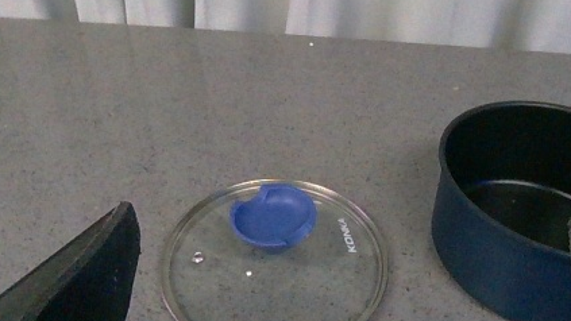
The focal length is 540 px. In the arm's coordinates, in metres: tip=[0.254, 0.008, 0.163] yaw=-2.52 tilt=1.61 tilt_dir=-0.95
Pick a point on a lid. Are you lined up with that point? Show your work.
Lid: at (276, 270)
Where the gripper would land if lowered vertically: below the picture
Gap right in the picture: about -0.019 m
Gap up in the picture: about 0.217 m
Picture right, in the arm's axes = (cos(yaw), sin(yaw)) = (cos(-2.52), sin(-2.52)) = (-0.813, -0.582)
Picture up, in the arm's axes = (-sin(yaw), cos(yaw)) = (0.582, -0.813)
Move = gap right * picture right + gap up * picture up = -0.019 * (-0.813, -0.582) + 0.217 * (0.582, -0.813) = (0.142, -0.165) m
New position = tip + move = (0.254, 0.008) + (0.142, -0.165) = (0.396, -0.157) m
Length of the move = sqrt(0.142^2 + (-0.165)^2) = 0.218 m
Lined up (within 0.02 m)? 0.218 >= 0.02, so no
